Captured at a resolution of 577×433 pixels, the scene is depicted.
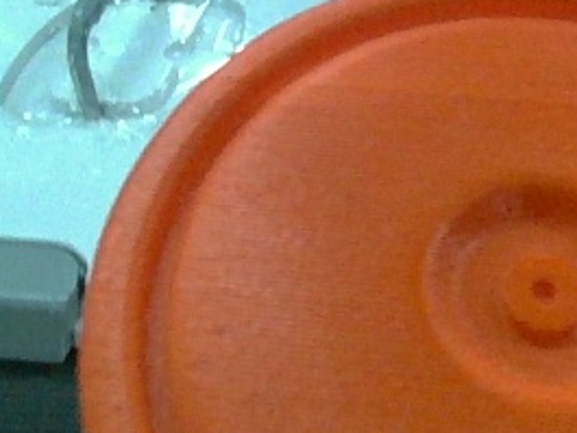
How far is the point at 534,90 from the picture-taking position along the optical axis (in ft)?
0.231

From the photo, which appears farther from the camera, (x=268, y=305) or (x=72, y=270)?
(x=72, y=270)

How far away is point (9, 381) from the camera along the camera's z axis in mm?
279

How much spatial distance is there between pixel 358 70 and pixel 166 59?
1.166ft

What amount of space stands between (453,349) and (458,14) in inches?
1.08

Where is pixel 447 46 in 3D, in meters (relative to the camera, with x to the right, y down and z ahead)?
(0.013, -0.014, 0.070)

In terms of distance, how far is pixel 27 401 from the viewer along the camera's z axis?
0.273m

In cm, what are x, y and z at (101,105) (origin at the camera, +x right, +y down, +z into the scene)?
(-8.0, -4.8, 38.1)

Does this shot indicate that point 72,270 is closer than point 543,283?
No

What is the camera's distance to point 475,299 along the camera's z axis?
0.240 feet

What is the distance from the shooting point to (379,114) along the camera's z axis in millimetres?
71

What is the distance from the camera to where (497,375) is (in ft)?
0.235

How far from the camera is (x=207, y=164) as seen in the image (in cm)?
7.0

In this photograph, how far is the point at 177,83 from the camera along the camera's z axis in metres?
0.387

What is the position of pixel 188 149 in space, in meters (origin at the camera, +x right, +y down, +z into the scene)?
(-0.008, -0.005, 0.069)

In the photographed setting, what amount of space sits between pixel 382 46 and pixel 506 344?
1.05 inches

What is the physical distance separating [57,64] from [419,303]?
370mm

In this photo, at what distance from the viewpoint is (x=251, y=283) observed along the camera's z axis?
0.234ft

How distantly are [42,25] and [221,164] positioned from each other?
15.90 inches

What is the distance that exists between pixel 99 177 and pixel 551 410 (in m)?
0.287
